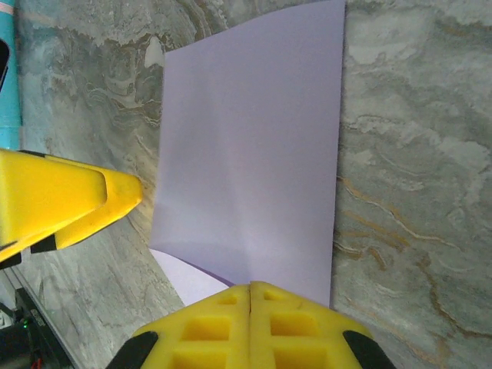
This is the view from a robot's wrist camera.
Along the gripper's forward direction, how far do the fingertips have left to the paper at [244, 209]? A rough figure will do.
The paper is 52 mm ahead.
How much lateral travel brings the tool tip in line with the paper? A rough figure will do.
My estimate is 2 mm left.
